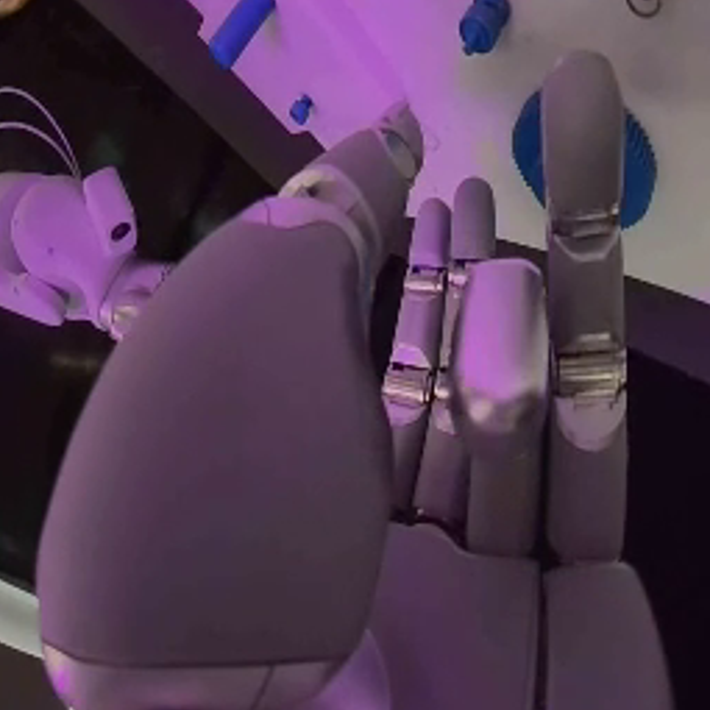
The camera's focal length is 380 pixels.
1. the camera and the disc @ column 639, row 174 less than 8.4 inches apart? Reply YES or NO.
YES
2. the camera and pixel column 522, row 76 less than 11 inches apart? Reply YES or NO.
YES
3. the camera and pixel column 290, row 37 less than 10 inches apart? Reply YES or NO.
YES
4. the camera and pixel column 483, row 118 less than 10 inches apart? Reply YES or NO.
YES
5. the camera and pixel column 416, row 96 less than 15 inches apart? Reply YES or NO.
YES
6. the camera and pixel column 533, row 109 less than 3.9 inches apart? Reply YES or NO.
NO
7. Judging from the image, how far is the disc @ column 639, row 174 from pixel column 672, row 154 in inches? Reply in plain English.
Straight-line distance, the disc @ column 639, row 174 to pixel column 672, row 154: 0.6 inches.
8. Along the viewing direction, how far away is pixel column 627, row 12 in inches? Reply in plain English.
The distance from the camera to pixel column 627, row 12 is 3.0 inches.
